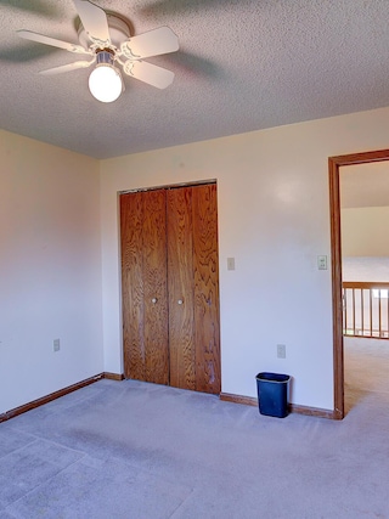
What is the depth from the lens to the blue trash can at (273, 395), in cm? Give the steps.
Edges: (273, 372), (273, 417)
True size across the view ≈ 36.4 cm
Size in pixels = 417 − 372 = 45 px
Focal length ≈ 370 px
Distance from the camera = focal length × true size / size in pixels = 370 × 36.4 / 45 = 299.3 cm
